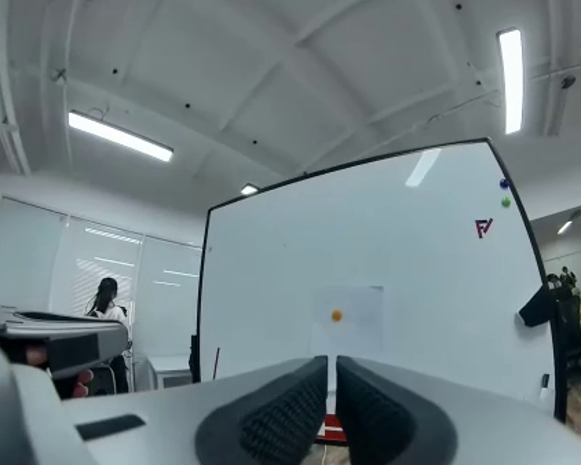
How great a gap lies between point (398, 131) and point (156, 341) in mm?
5175

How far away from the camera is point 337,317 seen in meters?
0.562

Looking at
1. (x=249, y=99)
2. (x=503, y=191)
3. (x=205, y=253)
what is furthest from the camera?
(x=249, y=99)

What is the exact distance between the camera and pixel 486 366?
0.315 m

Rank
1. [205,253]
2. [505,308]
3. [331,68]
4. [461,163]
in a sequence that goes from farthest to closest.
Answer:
[331,68], [205,253], [461,163], [505,308]

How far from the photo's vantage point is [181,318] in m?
3.149

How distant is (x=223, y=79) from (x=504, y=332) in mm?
3418

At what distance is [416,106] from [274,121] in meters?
2.205

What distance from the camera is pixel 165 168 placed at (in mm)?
3557

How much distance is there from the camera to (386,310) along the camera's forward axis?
50.4cm

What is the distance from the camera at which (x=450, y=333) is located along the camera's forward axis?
0.397 metres

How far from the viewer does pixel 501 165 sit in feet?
1.541

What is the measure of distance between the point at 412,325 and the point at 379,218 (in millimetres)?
337

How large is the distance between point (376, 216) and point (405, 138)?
3361 mm

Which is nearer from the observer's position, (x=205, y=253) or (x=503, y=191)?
(x=503, y=191)

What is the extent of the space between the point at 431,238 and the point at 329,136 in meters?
3.354

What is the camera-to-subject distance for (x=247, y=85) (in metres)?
2.544

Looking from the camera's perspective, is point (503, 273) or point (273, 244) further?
point (273, 244)

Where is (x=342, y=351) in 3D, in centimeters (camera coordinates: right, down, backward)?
(13.8, 33.7, -51.8)

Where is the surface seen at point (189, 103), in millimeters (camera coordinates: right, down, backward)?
(-1496, -1849, -2723)

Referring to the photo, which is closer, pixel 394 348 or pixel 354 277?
pixel 394 348

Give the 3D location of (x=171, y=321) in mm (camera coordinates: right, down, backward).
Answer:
(-1950, 1364, -3020)

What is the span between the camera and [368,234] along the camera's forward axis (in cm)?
61.3
